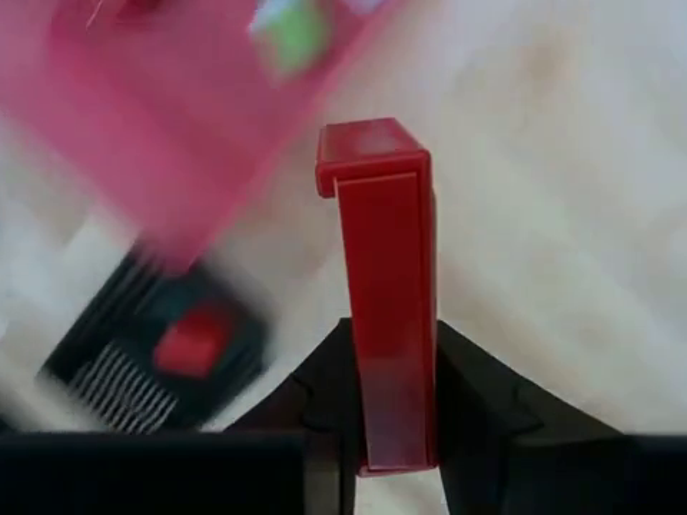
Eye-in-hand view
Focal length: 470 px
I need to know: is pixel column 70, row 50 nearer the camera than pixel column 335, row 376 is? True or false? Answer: False.
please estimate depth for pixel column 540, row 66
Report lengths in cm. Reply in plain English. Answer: Pixel column 540, row 66 sits about 26.0cm away.
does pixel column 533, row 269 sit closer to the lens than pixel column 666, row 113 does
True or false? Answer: False.
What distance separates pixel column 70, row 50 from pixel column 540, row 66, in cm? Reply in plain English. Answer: roughly 29.5cm
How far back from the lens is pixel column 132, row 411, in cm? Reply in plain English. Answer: It's 35.3cm away.
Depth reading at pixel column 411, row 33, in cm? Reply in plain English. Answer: 26.7cm or so.
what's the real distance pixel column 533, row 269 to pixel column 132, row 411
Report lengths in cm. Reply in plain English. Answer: That's roughly 30.6cm.
